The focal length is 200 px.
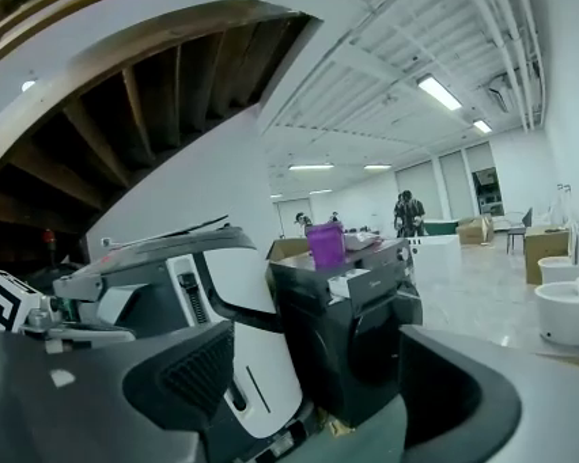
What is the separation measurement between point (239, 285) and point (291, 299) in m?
0.365

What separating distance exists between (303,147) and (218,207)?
2656mm

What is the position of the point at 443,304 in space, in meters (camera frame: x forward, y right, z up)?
(2.001, 1.838, -0.911)

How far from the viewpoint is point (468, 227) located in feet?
12.194

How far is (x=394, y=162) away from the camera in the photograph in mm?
4973

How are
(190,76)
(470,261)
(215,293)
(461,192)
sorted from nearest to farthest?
(215,293) < (190,76) < (470,261) < (461,192)

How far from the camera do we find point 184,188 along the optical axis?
180.4 centimetres

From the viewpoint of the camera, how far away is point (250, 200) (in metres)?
2.152

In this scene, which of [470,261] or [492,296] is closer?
[492,296]

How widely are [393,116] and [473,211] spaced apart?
3273mm

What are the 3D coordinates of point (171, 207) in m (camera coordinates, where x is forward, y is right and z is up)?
(1.747, -1.063, 0.214)

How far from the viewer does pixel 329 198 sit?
5.731m

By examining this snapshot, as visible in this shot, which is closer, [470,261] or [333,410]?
[333,410]

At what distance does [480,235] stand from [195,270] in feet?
17.866

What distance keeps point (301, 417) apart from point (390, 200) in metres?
5.024

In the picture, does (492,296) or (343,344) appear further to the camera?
(492,296)

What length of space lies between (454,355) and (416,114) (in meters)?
4.199

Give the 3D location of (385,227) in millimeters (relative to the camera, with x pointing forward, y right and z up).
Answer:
(4849, 2423, 98)

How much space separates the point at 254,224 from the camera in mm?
2161

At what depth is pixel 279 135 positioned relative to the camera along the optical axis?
3306mm

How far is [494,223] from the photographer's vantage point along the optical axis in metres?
3.699

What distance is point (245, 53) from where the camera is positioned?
3.717 feet

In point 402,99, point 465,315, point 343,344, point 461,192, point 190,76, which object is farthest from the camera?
point 461,192
